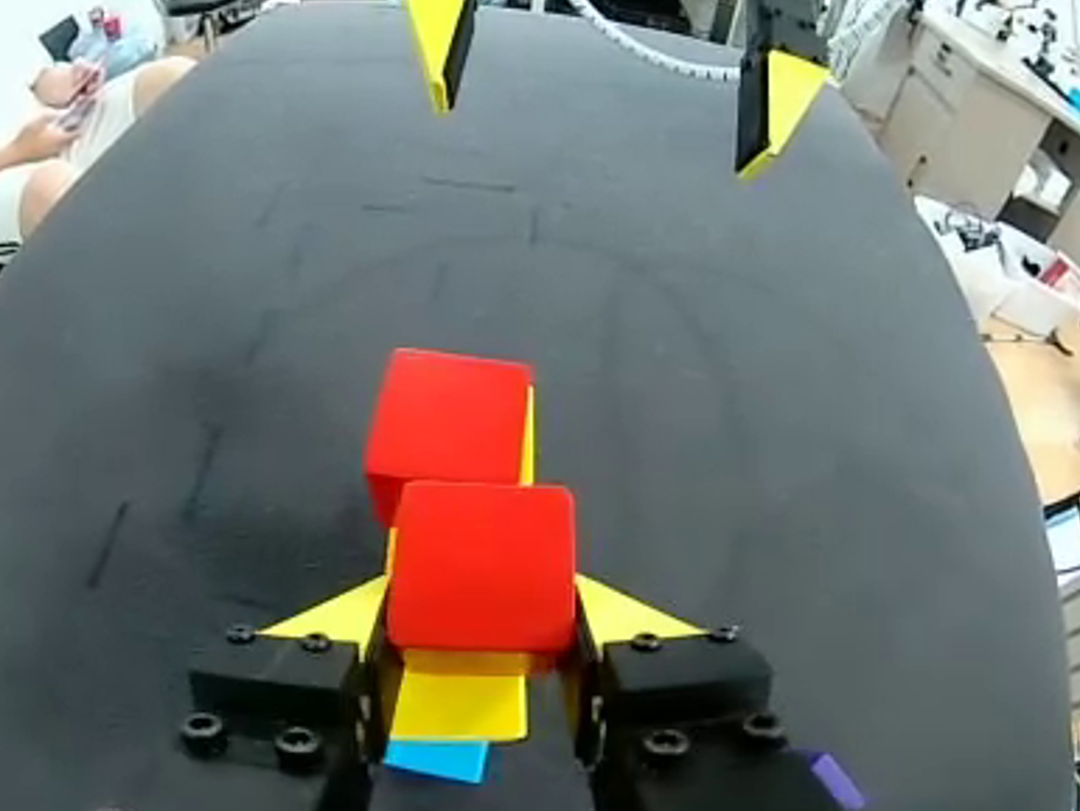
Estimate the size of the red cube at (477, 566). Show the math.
Physical span ≈ 3.0 cm
Edge pixels: (394, 564), (574, 569)
Span in pixels = √((574 - 394)² + (569 - 564)²) = 180 px
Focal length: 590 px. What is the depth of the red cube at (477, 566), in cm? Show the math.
Distance from the camera = focal length · physical span / span in pixels = 590 · 3.0 / 180 = 9.8 cm
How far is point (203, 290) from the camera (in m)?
0.30
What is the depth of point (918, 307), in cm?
32.9
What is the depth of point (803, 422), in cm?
26.6
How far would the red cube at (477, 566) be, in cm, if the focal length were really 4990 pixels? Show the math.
Distance from the camera = focal length · physical span / span in pixels = 4990 · 3.0 / 180 = 83.2 cm
